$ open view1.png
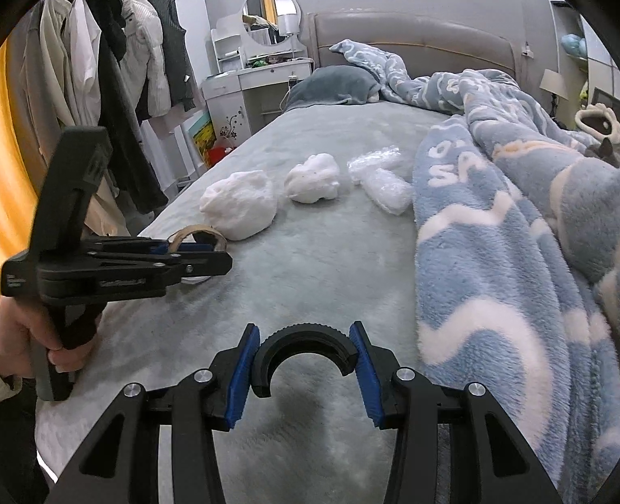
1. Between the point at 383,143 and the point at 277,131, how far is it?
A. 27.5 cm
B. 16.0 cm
A
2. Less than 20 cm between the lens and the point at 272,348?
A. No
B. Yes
B
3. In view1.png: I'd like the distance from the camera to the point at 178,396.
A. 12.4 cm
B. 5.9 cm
B
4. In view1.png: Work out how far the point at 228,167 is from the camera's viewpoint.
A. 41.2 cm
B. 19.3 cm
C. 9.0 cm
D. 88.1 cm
A
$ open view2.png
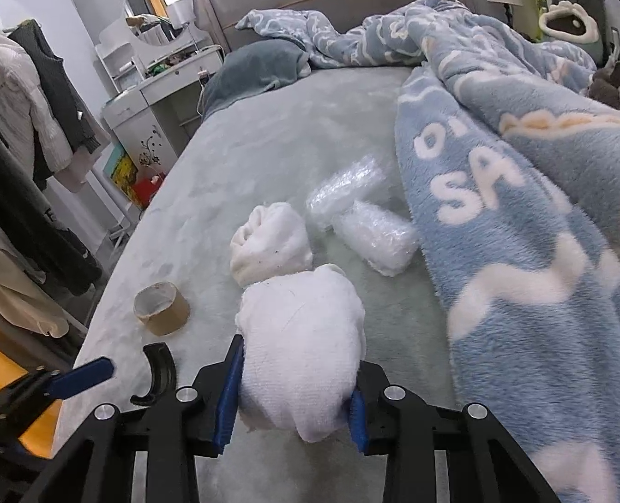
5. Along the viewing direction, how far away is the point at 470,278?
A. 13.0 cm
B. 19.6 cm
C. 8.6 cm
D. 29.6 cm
A
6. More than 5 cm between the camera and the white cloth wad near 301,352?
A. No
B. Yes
B
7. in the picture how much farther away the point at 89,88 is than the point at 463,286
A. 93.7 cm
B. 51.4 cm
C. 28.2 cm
A
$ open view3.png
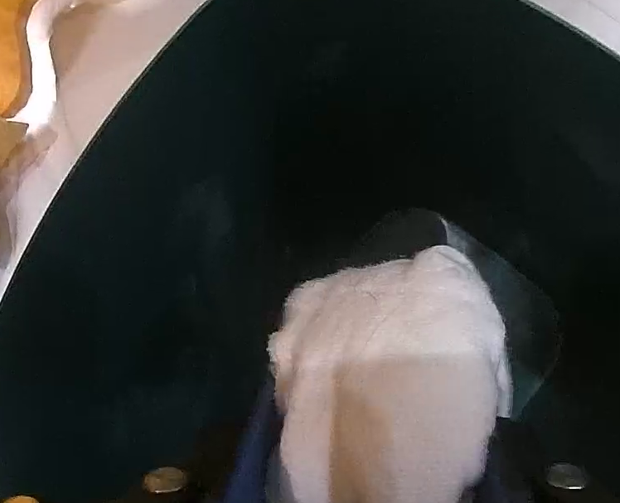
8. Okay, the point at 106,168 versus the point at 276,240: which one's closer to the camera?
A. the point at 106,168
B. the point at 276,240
A
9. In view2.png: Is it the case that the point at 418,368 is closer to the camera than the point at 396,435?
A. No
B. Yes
A
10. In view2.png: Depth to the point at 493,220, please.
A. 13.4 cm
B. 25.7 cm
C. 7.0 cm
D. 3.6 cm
A
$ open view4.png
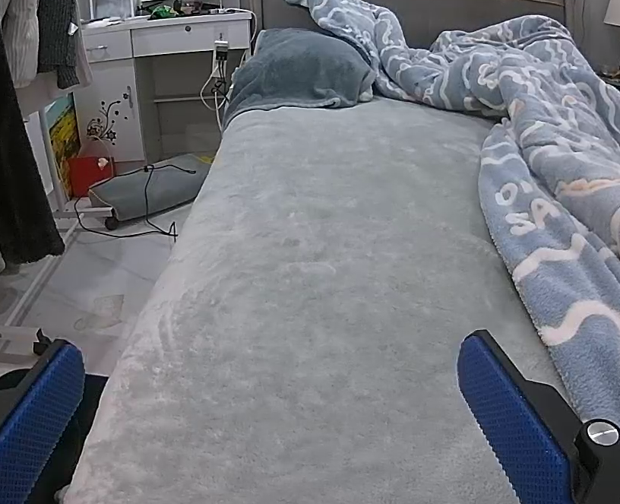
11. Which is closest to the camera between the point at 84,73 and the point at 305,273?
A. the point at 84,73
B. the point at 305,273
B
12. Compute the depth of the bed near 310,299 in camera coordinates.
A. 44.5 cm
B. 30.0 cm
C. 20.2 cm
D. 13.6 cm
A
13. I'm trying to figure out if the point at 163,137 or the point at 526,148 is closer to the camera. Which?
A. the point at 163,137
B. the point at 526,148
B
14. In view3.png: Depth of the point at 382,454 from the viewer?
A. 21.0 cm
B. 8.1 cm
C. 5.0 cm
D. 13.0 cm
B
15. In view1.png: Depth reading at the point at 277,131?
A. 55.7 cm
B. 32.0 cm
A
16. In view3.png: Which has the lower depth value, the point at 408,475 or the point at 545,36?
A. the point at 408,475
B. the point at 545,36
A
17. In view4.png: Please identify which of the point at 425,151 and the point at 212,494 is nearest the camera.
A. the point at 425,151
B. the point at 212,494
B
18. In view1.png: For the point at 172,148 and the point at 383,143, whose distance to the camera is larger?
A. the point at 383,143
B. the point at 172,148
B
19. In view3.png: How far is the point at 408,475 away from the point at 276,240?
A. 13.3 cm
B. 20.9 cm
B
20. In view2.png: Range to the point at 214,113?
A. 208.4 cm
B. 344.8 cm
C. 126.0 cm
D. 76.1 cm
D
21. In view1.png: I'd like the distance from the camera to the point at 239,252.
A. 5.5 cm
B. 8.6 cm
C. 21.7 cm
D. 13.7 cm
C
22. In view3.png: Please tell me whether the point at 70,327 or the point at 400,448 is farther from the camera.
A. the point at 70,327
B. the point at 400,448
A
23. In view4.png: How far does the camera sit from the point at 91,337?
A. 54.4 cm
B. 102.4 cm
B
